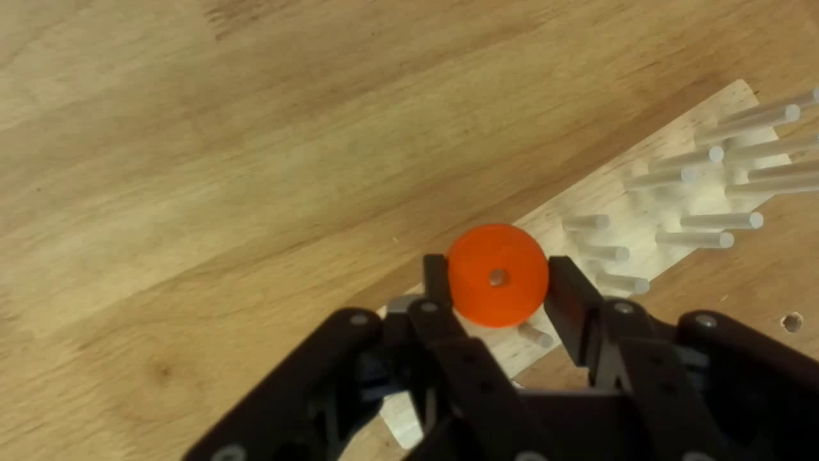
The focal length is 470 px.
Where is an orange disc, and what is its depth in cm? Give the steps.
Position in the image: (473, 301)
Edge pixels: (496, 224), (500, 327)
Size in the image = sqrt((500 - 496)^2 + (327 - 224)^2) = 103 px
Physical size ≈ 3.6 cm
Depth = focal length * physical size / size in the image = 470 * 3.6 / 103 = 16.4 cm
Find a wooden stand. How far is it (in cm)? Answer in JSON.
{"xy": [640, 211], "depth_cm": 20.3}
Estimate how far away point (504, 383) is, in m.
0.09
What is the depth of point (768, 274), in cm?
22.6
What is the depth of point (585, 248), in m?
0.20
